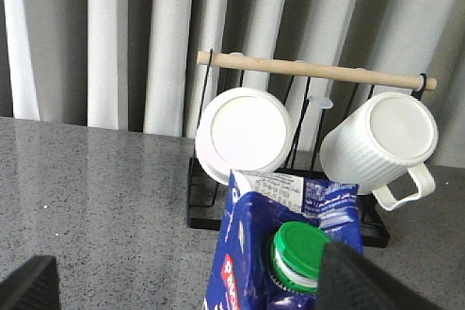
To get to the cup near (x=384, y=141) in this view, which way must the black rack near (x=204, y=212) slide, left or right? Answer: right
If the robot picked up the black rack near (x=204, y=212) and carried it over to the cup near (x=384, y=141), would it move up or down in the image? Answer: up
Moving the gripper 25 inches ahead, are its fingertips carried past the cup near (x=384, y=141)? Return a boolean. Answer: true
After a forward step of 30 inches, would the gripper's fingertips sit short of the black rack near (x=204, y=212)? Return a boolean. Answer: false
